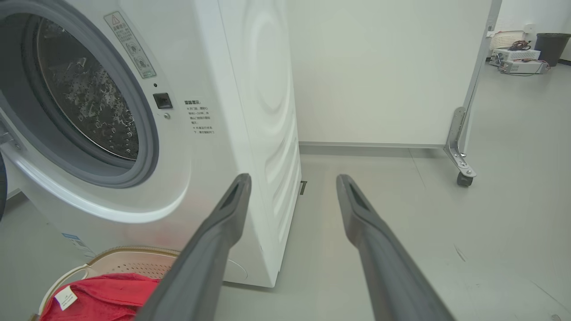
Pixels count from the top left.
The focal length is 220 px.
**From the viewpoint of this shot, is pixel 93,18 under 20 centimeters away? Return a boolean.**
false

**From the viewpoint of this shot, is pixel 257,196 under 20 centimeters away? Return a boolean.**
false

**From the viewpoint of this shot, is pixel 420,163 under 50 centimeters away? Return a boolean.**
false

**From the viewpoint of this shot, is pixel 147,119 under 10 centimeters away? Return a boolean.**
false

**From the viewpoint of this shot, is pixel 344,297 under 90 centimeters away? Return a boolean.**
true

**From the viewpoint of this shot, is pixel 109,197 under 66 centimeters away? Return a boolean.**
true

